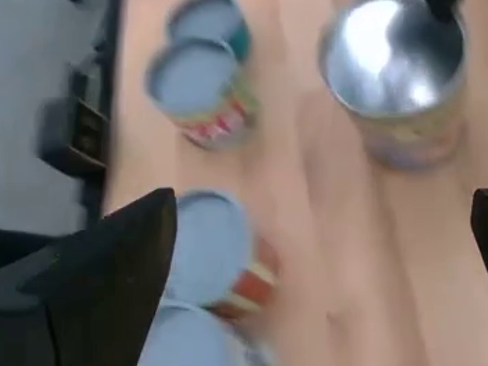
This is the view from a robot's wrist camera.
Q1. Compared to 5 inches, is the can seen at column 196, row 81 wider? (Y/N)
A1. N.

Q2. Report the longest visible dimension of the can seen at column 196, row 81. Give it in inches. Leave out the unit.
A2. 3.2

